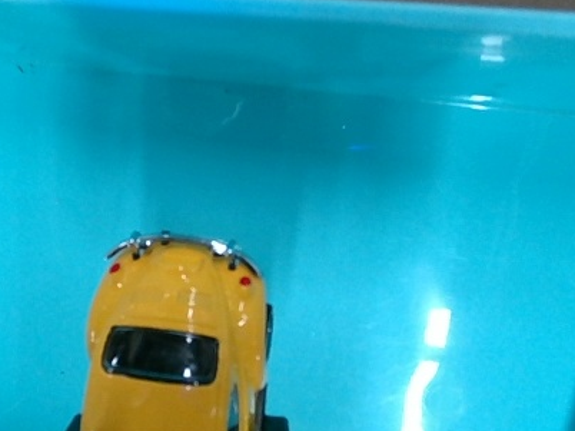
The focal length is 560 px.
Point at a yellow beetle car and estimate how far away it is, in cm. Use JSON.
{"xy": [179, 318], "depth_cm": 12.8}
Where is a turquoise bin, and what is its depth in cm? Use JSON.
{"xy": [442, 179], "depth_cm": 19.5}
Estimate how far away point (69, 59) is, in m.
0.209
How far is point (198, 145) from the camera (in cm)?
21.5
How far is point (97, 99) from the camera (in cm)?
22.2
